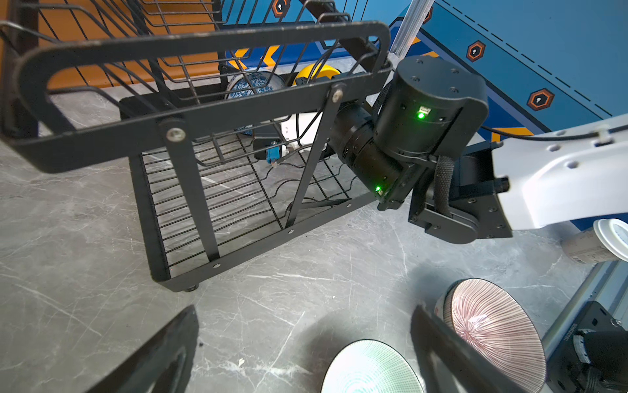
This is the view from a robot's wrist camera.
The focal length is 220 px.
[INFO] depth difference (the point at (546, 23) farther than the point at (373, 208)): 77 millimetres
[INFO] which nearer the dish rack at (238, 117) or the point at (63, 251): the dish rack at (238, 117)
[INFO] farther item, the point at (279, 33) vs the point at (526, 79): the point at (526, 79)
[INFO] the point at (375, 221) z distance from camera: 391 millimetres
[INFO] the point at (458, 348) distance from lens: 70 millimetres
